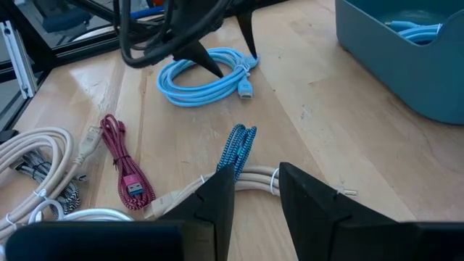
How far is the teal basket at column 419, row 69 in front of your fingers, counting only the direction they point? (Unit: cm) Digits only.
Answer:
12.6
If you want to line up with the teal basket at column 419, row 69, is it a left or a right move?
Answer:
right
